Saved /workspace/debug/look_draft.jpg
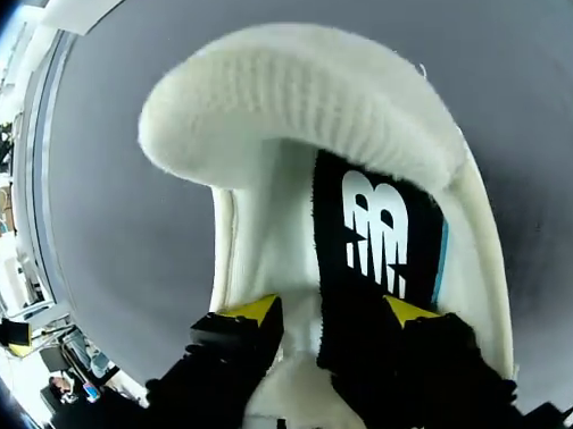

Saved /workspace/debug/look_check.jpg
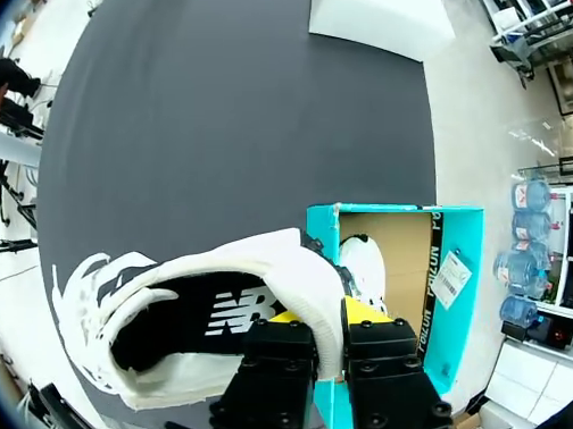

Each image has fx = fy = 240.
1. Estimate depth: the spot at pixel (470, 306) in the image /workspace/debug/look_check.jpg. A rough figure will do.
13 inches
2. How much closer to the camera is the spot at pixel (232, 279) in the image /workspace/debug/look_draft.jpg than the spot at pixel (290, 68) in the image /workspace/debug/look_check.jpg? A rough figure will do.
13 inches
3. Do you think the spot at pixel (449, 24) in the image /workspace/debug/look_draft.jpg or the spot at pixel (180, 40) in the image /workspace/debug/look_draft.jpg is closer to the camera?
the spot at pixel (449, 24) in the image /workspace/debug/look_draft.jpg
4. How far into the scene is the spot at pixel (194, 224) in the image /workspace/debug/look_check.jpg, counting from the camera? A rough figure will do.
16 inches
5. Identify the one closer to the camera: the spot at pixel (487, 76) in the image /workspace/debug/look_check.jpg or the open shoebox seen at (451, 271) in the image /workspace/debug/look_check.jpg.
the open shoebox seen at (451, 271) in the image /workspace/debug/look_check.jpg
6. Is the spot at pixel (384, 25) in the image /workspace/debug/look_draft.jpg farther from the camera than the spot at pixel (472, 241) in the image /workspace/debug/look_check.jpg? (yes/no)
no
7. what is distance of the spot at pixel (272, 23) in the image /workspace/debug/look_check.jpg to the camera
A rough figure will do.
16 inches
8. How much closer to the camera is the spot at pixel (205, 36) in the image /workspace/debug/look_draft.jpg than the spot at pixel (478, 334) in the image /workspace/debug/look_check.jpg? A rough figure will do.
51 inches
